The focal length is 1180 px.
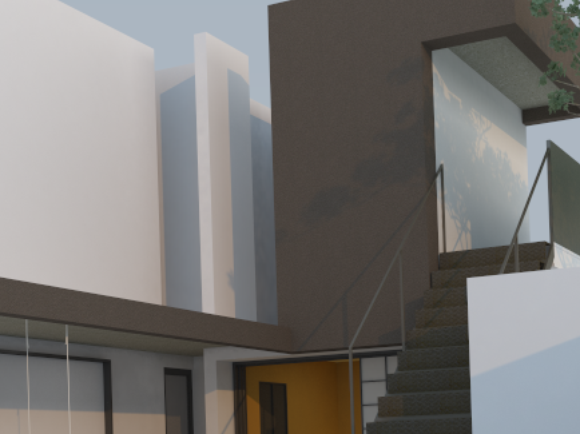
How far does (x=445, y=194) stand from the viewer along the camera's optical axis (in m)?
12.7

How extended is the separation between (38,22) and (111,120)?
4.65 ft

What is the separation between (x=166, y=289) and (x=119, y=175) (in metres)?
1.83

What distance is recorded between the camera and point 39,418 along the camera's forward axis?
11.7m

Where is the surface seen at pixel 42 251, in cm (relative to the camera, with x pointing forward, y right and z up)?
(1221, -253, -36)

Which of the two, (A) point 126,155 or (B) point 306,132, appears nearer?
(B) point 306,132

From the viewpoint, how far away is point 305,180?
42.0ft

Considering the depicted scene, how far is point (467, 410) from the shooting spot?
10.0 meters

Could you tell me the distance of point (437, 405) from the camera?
33.4 ft

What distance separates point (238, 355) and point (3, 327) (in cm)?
317

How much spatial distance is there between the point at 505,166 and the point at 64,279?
5.58 metres

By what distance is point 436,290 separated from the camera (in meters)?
11.7

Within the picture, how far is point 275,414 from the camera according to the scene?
14.5 m

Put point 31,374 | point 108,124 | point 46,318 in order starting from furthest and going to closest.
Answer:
point 108,124 → point 31,374 → point 46,318

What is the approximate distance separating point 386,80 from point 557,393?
4.59 metres

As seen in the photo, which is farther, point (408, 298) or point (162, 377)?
point (162, 377)

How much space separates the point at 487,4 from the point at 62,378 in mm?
5681

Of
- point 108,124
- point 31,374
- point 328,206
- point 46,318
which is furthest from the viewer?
point 108,124

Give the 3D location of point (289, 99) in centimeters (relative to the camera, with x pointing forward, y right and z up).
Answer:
(1307, 0, 123)

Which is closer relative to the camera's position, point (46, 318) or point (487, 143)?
point (46, 318)

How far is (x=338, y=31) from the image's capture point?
12.9 m

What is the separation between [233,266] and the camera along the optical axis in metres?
14.0

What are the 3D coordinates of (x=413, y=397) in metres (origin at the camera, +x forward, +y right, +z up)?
(10.29, 1.09, -1.57)
